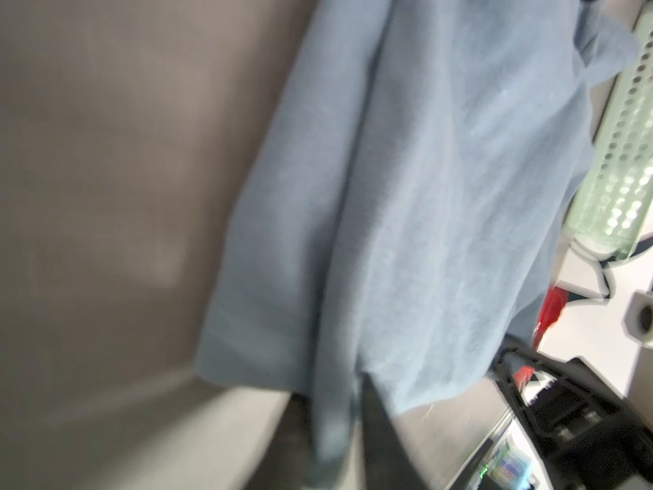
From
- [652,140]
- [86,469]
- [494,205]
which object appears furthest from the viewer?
[652,140]

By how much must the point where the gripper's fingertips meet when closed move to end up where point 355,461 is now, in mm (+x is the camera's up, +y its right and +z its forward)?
(-64, 15, 59)

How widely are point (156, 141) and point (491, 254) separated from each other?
132 mm

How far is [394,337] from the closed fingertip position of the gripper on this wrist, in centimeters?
2.9

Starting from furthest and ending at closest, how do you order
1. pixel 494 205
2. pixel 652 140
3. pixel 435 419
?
pixel 652 140 → pixel 435 419 → pixel 494 205

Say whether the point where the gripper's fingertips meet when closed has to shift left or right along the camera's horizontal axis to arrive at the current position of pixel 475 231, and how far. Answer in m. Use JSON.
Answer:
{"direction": "right", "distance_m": 0.062}

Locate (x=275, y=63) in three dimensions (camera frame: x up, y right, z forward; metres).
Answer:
(0.038, -0.011, 0.060)

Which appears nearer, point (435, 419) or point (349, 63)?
point (349, 63)

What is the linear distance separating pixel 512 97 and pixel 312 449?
12.4 centimetres

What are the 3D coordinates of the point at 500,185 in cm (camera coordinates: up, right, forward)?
(2.3, 7.3, 11.2)

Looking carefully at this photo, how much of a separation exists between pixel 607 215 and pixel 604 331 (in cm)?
30.9

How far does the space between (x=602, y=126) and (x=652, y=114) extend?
4.9 centimetres

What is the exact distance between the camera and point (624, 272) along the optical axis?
0.535 m

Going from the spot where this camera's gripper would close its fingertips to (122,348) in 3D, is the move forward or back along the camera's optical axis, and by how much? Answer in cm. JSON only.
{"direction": "back", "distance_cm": 2.9}

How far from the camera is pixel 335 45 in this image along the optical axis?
60 mm

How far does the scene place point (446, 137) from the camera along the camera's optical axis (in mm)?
80

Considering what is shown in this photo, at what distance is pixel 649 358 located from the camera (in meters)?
0.172

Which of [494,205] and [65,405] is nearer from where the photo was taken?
[65,405]

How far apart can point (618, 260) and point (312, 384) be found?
75.0 centimetres

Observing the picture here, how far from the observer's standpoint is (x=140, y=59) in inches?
1.97

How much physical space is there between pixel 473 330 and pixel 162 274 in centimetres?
13.7

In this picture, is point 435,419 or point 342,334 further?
point 435,419

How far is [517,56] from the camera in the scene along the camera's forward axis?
0.086 metres

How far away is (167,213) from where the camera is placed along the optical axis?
6.2 cm

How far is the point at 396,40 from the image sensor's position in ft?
0.208

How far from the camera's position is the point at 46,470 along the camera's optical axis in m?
0.066

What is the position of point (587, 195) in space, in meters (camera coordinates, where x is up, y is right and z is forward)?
(0.070, 0.393, 0.403)
